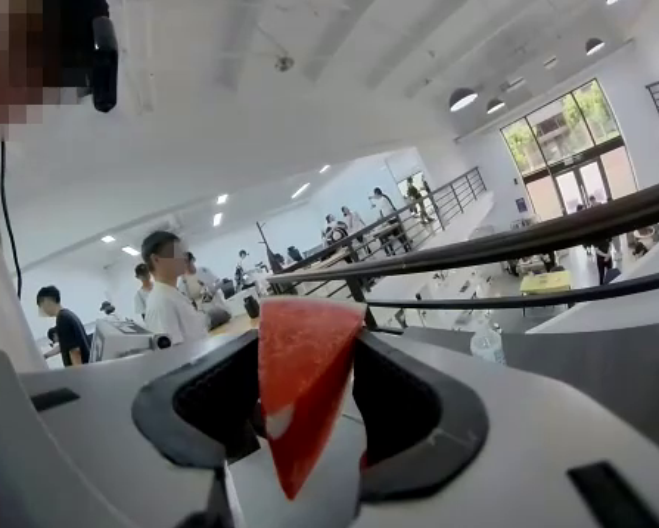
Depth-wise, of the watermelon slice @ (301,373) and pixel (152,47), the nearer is the watermelon slice @ (301,373).
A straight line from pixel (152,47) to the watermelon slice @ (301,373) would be 263 centimetres long.
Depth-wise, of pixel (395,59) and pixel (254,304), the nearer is pixel (254,304).
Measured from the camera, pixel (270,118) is 258 centimetres away.
